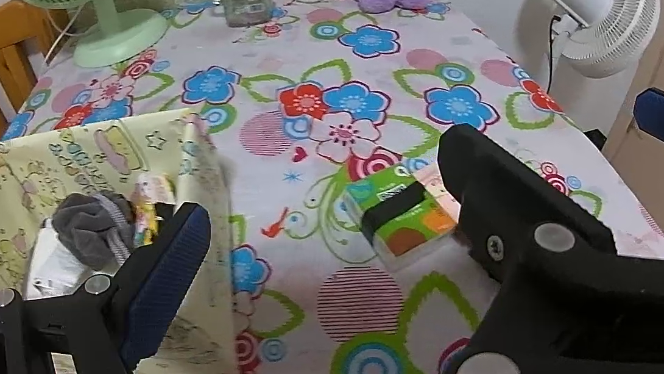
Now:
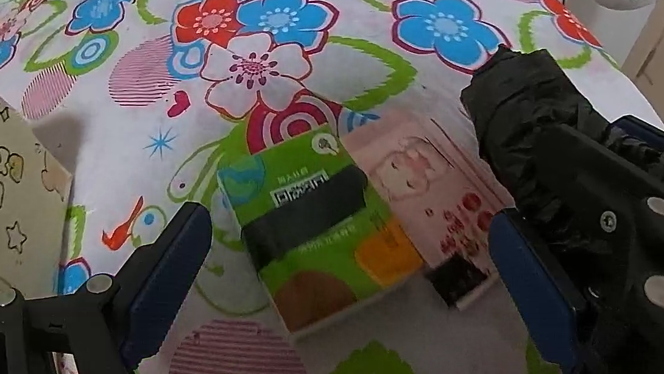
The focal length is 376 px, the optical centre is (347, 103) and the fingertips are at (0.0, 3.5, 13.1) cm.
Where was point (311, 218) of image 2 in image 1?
[400, 205]
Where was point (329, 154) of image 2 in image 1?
[405, 176]
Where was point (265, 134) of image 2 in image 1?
[359, 171]
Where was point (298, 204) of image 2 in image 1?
[393, 199]
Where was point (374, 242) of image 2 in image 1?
[432, 214]
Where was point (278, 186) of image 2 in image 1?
[380, 191]
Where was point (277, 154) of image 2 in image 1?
[377, 176]
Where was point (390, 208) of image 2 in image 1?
[436, 200]
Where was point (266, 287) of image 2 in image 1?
[380, 239]
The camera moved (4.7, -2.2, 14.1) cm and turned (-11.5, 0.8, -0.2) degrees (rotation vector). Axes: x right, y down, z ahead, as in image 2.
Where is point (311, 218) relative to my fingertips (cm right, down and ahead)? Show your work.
Match in image 1: (400, 205)
Lens distortion: small
With the camera's turn undone = (400, 205) rotated by (11.5, -0.8, 0.2) degrees = (393, 127)
Disparity in y = 127 - 218 = -91 px
Pixels from centre = 127 - 103 = 24 px
Depth = (focal length * move down - pixels from centre * move ahead) / disparity = (376 * (-2.2) - 24 * 14.1) / (-91) = (-827.2 - 338.4) / (-91) = -1165.6 / (-91) = 12.8 cm
Right of the camera = (x - centre x) * depth / focal length = (311 - 347) * 12.8 / 376 = -1.2 cm
Down from the camera = (y - centre y) * depth / focal length = (218 - 103) * 12.8 / 376 = 3.9 cm
From the fingertips = (right, down, depth) - fingertips = (-1.2, 3.9, 12.8) - (0.0, 3.5, 13.1) = (-1.2, 0.4, -0.3) cm
Is that point where the fingertips would close? yes
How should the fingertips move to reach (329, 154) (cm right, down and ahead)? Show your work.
Match in image 1: (405, 176)
Lens distortion: small
With the camera's turn undone = (405, 176) rotated by (11.5, -0.8, 0.2) degrees = (398, 100)
Disparity in x = 398 - 329 = 69 px
Pixels from centre = 398 - 347 = 51 px
Depth = (focal length * move right - pixels from centre * move ahead) / disparity = (376 * 4.7 - 51 * 14.1) / 69 = (1767.2 - 719.1) / 69 = 1048.1 / 69 = 15.2 cm
Right of the camera = (x - centre x) * depth / focal length = (329 - 347) * 15.2 / 376 = -0.7 cm
Down from the camera = (y - centre y) * depth / focal length = (154 - 103) * 15.2 / 376 = 2.1 cm
From the fingertips = (right, down, depth) - fingertips = (-0.7, 2.1, 15.2) - (0.0, 3.5, 13.1) = (-0.7, -1.4, 2.1) cm
Is that point where the fingertips would close? no
